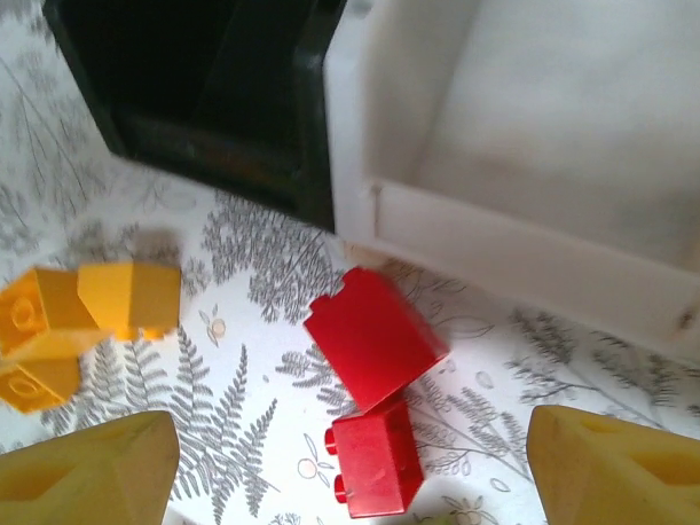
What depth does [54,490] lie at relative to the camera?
0.061 meters

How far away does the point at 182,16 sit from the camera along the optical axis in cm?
19.9

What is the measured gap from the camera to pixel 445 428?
6.66 inches

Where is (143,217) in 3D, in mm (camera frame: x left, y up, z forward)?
(108, 24, 232)

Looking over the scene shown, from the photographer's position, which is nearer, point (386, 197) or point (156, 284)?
point (386, 197)

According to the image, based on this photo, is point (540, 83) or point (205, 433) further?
point (205, 433)

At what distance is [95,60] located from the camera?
0.564 ft

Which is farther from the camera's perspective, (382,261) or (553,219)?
(382,261)

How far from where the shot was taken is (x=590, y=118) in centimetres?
16.4

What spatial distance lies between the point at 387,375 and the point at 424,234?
0.156 feet

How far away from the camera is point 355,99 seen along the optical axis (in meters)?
0.119

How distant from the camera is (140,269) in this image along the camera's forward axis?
194 mm

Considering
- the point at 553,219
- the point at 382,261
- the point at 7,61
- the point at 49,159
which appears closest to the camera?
the point at 553,219

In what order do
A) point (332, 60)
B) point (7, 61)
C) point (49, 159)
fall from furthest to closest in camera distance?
point (7, 61) → point (49, 159) → point (332, 60)

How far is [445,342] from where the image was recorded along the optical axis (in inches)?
6.83

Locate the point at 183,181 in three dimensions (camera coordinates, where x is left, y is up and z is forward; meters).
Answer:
(0.085, 0.041, 0.226)

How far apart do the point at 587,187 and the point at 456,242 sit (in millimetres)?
63

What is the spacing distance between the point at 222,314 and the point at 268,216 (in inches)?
2.00

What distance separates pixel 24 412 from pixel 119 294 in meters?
0.100

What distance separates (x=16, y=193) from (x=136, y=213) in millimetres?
99

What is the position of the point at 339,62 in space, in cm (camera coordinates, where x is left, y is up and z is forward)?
(0.3, 5.2, 11.5)

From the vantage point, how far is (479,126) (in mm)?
177

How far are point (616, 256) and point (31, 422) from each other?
28.7 centimetres
